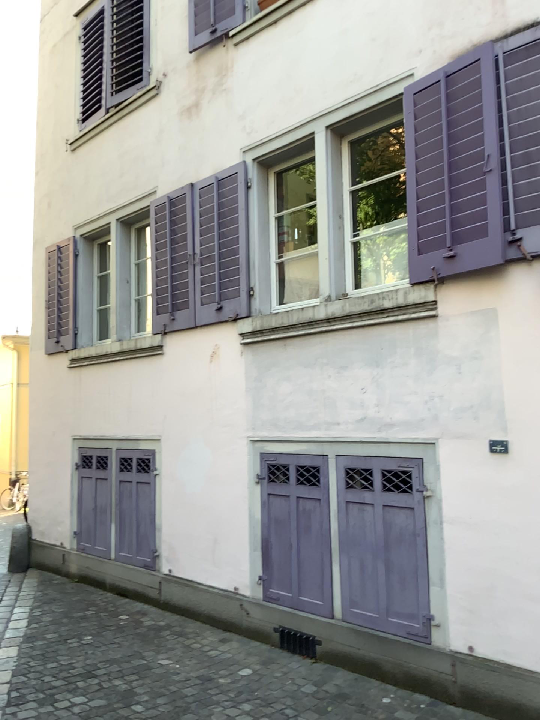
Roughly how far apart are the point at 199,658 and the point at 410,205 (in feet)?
11.4

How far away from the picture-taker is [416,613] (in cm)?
383

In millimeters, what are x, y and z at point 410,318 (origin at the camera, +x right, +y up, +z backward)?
(929, 267, -3982)

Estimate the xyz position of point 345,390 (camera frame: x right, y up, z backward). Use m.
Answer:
(0.54, -0.24, -4.29)

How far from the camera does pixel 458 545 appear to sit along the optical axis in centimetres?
365

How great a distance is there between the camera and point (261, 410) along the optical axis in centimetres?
484

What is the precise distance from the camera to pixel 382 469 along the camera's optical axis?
4.07 metres

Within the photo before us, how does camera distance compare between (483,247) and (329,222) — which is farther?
(329,222)

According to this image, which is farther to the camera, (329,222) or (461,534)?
(329,222)

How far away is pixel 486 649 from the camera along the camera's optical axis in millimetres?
3467

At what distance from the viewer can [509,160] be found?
3496 mm

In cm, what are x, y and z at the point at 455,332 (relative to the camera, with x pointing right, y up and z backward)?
(116, 16, -375)

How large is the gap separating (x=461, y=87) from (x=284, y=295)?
1.94 m

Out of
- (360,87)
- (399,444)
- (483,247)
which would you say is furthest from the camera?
(360,87)

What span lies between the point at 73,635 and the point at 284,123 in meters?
4.42

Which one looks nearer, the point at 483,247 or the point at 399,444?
the point at 483,247

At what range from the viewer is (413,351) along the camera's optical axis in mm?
3951

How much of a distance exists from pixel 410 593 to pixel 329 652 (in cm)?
83

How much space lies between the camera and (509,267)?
3.51 metres

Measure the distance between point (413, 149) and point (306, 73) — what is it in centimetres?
134

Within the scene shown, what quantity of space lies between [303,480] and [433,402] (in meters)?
1.25

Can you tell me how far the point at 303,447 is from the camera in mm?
4527

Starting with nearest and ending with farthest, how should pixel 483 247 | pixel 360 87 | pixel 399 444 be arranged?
pixel 483 247 → pixel 399 444 → pixel 360 87
